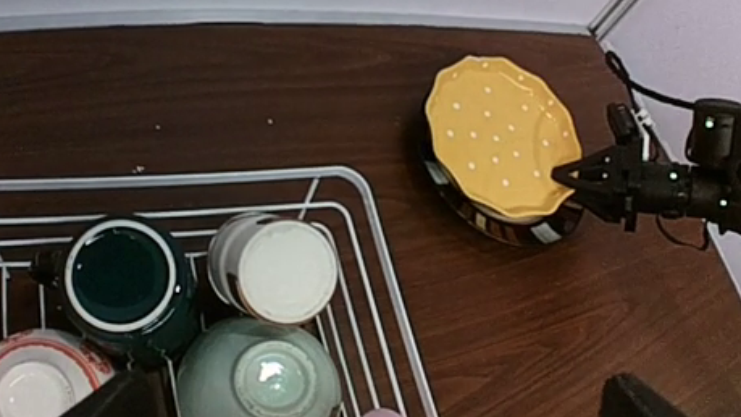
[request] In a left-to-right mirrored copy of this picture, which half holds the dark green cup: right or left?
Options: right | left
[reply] right
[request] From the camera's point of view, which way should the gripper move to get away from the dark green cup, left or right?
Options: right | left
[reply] right
